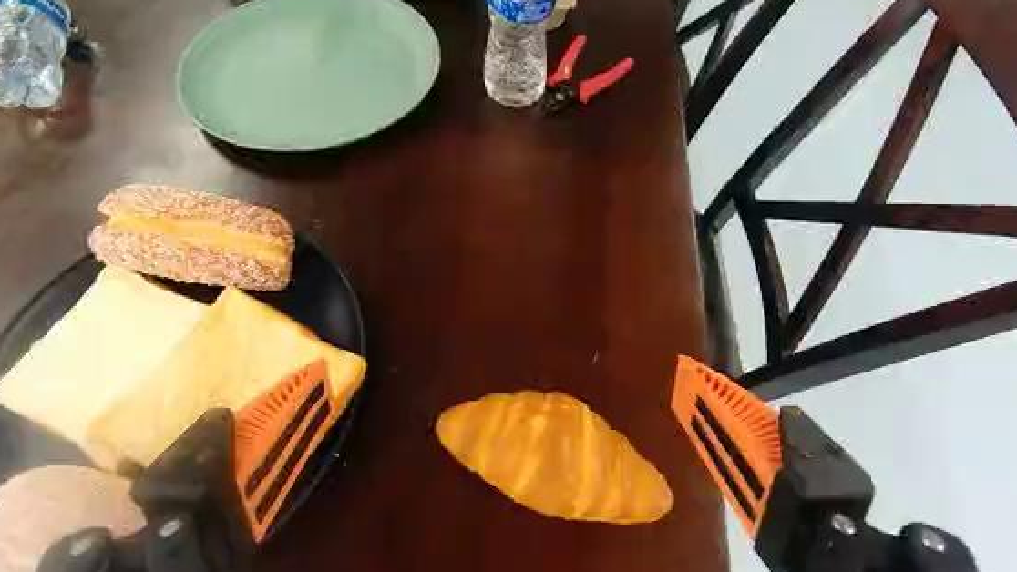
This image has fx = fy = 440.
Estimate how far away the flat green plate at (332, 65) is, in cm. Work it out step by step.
Physical size ~ 25.2 cm
Edge pixels: (176, 90), (439, 49)
Size in the image = sqrt((439 - 176)**2 + (90 - 49)**2) = 266 px
Depth = focal length * physical size / size in the image = 440 * 25.2 / 266 = 41.7 cm
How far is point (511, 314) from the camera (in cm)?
32.6
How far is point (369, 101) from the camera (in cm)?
42.3
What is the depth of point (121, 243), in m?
0.276
